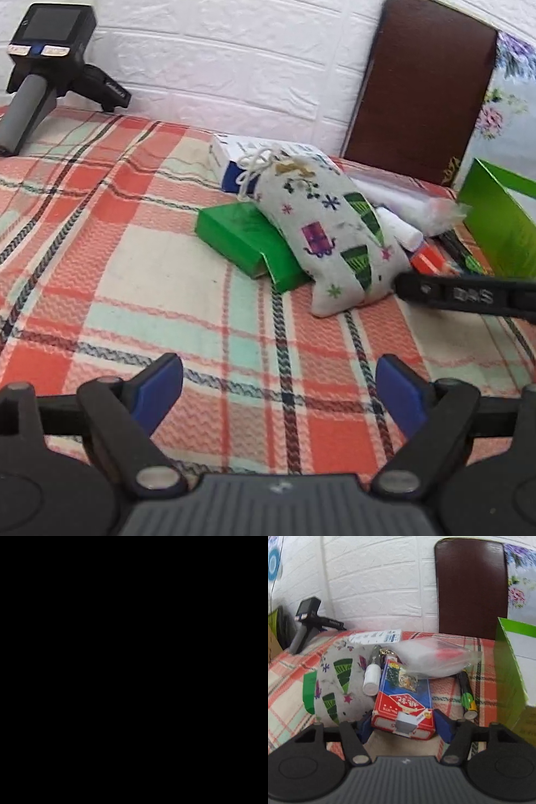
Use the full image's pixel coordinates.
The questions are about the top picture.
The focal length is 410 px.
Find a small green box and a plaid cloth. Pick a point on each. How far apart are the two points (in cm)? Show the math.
Small green box: pixel (245, 235), depth: about 26.4 cm
Plaid cloth: pixel (16, 252), depth: about 22.8 cm
Gap in the image plane: about 15.1 cm
Depth gap = 26.4 - 22.8 = 3.6 cm
Total distance = sqrt(gap in the image plane^2 + depth gap^2) = sqrt(15.1^2 + 3.6^2) = 15.5 cm
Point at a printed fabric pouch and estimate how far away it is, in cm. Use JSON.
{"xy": [333, 241], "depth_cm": 25.6}
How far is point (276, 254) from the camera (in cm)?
25.9
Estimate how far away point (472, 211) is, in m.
0.420
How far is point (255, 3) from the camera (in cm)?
42.9
